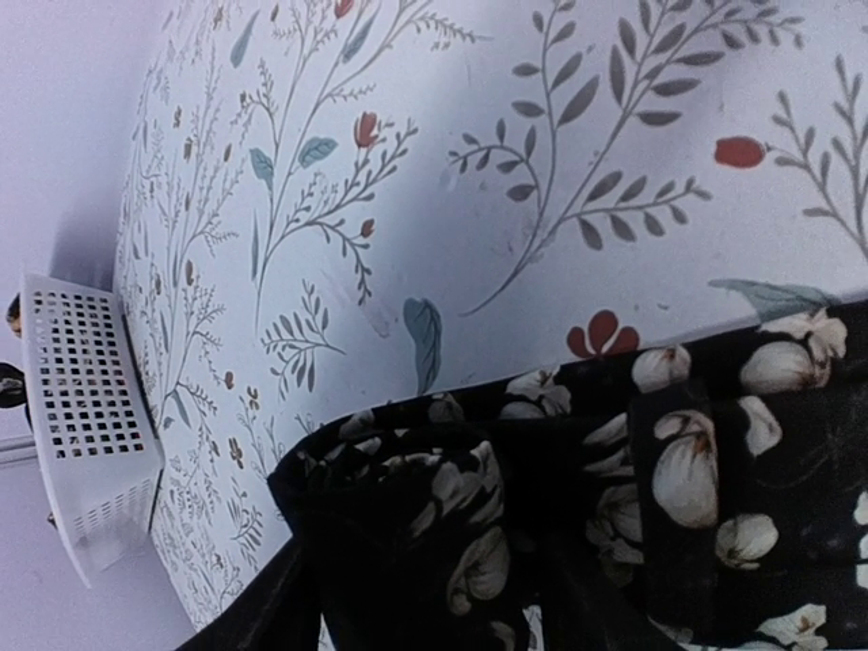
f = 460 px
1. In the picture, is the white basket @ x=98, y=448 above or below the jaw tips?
above
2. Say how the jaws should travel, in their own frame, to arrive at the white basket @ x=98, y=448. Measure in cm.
left: 25.5 cm, then down: 12.4 cm, then forward: 14.9 cm
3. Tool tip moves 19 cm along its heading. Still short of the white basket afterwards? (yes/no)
no
